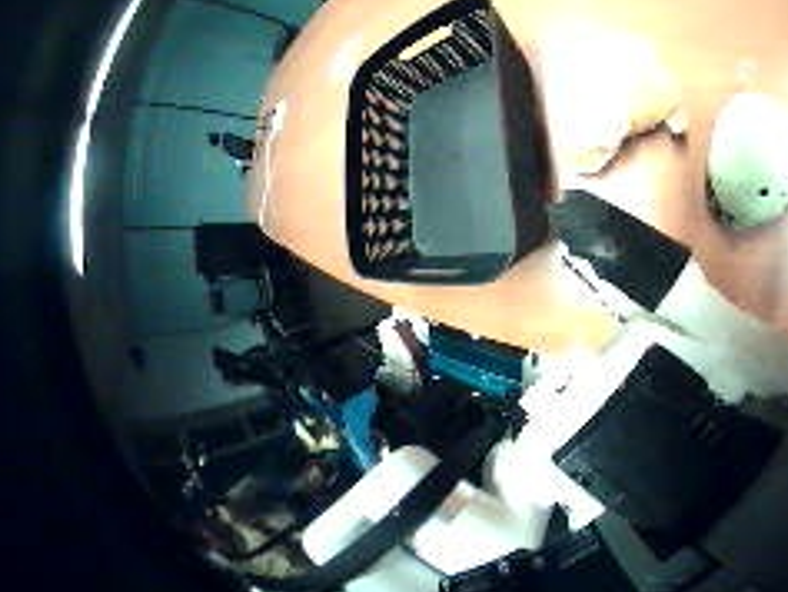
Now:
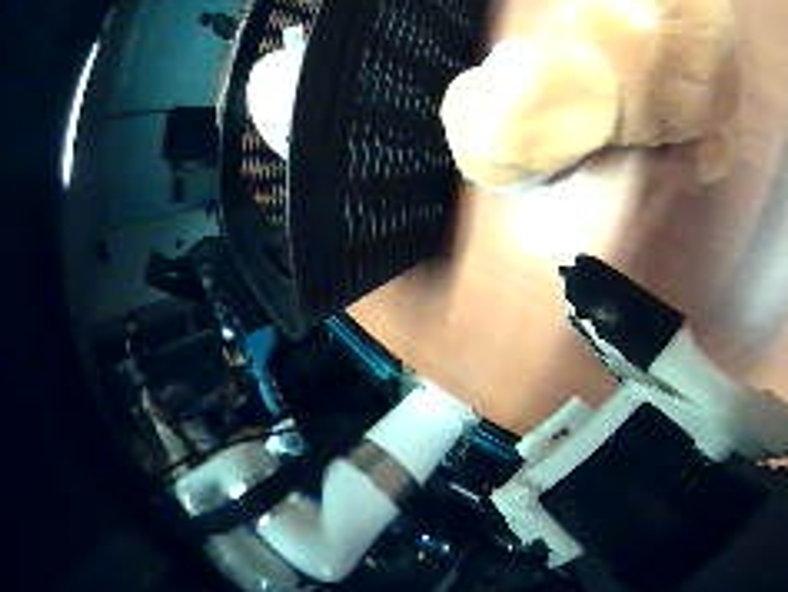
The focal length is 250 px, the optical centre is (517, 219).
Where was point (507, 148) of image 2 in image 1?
[596, 141]
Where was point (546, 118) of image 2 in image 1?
[607, 125]
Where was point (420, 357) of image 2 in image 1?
[546, 334]
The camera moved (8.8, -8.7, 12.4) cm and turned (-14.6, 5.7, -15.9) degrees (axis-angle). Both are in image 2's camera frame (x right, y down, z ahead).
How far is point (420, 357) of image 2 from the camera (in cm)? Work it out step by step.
Match in image 1: (546, 334)
Lens distortion: too large to triangulate
Depth: about 26.8 cm
